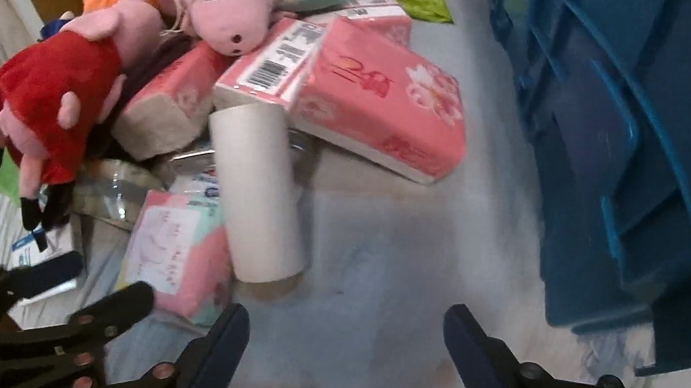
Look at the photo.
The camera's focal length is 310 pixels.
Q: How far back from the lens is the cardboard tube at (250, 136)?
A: I'd say 15.3 centimetres.
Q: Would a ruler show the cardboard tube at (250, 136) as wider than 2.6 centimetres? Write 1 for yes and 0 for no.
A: 1
